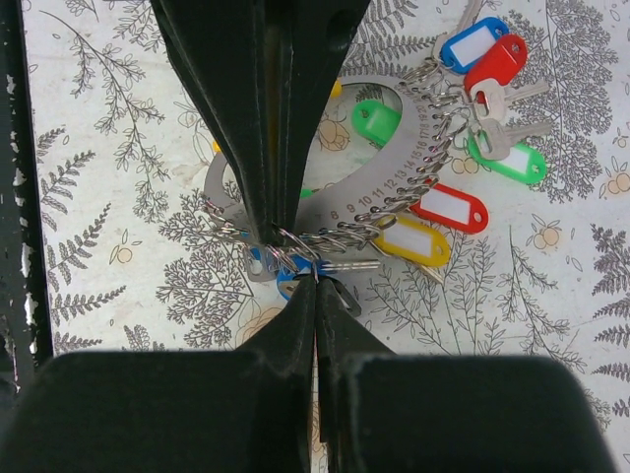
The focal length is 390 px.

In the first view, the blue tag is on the right.
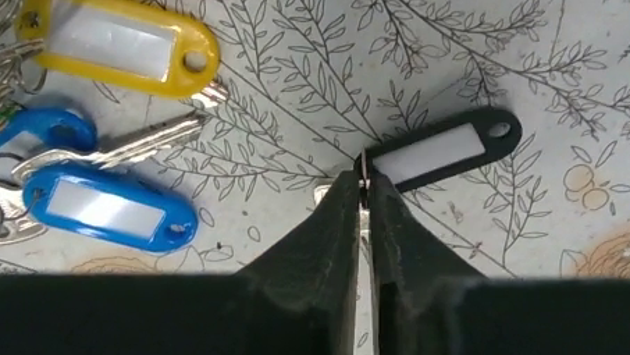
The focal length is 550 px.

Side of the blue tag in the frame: left.
